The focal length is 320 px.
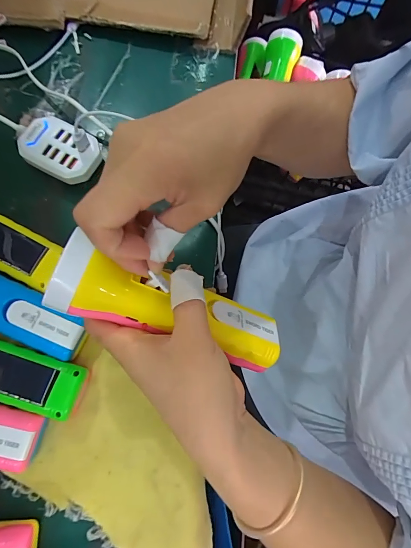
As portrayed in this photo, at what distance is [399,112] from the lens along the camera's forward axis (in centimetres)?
24.5

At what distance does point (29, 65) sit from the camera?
13.99 inches

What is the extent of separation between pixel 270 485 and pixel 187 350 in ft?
0.315

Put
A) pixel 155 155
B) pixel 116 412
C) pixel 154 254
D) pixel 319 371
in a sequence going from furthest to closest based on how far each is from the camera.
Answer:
pixel 319 371
pixel 116 412
pixel 154 254
pixel 155 155

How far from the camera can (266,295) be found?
39.5cm

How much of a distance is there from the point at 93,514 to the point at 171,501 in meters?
0.061

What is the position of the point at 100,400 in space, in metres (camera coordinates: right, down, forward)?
(-0.090, 0.108, 0.276)

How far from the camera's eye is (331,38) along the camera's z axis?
57.1cm

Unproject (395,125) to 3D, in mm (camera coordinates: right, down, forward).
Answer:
(146, -114, 248)

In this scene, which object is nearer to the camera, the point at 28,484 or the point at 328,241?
the point at 28,484

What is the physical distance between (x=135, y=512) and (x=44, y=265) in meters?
0.210

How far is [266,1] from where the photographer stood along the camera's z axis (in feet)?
2.181

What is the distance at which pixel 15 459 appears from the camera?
0.234 meters

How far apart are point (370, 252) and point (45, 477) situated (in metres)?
0.317

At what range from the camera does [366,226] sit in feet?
0.865

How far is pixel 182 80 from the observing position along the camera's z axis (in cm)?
37.4

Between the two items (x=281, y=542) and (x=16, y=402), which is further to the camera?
(x=16, y=402)

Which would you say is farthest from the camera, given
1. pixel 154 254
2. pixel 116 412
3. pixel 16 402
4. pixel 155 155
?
pixel 116 412

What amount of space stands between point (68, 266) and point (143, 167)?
7.9 cm

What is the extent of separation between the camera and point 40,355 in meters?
0.257

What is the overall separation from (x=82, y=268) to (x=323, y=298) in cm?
25.9

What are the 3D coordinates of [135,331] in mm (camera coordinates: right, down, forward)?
(-44, 36, 202)

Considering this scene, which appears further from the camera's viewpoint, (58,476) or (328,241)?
(328,241)
